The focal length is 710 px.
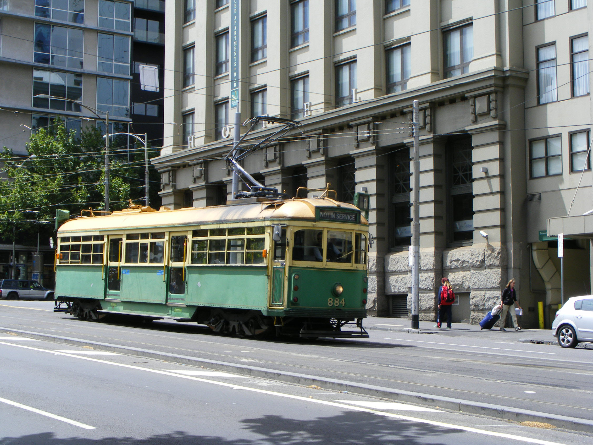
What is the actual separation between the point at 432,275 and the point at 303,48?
1230cm

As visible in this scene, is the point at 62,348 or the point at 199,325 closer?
the point at 62,348

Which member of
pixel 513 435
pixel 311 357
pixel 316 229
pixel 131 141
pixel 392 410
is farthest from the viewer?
pixel 131 141

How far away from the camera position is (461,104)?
24.9 m

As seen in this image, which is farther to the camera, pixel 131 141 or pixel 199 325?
pixel 131 141

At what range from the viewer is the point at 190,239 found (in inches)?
722

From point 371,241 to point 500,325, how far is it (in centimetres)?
716

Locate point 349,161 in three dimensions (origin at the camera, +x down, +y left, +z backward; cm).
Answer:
(-256, -223, -2966)

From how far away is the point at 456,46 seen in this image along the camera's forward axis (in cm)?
2588

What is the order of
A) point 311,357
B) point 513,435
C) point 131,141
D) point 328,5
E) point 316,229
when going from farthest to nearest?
point 131,141
point 328,5
point 316,229
point 311,357
point 513,435

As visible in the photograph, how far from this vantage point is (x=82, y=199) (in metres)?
45.9

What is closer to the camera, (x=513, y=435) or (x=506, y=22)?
(x=513, y=435)

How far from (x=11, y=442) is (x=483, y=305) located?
19604mm

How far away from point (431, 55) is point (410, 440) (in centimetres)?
2144

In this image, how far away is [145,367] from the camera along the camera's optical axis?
38.1 feet

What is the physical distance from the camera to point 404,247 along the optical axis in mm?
27914

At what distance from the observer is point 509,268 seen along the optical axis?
23439 millimetres

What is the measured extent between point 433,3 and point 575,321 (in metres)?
13.9

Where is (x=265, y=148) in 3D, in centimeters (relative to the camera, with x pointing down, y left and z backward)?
(-343, 146, -3290)

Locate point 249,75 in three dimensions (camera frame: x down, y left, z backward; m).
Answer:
(-7.13, 2.31, -34.37)

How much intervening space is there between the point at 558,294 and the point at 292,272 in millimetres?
11811

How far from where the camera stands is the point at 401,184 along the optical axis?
2794 centimetres

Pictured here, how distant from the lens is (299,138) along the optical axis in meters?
31.1
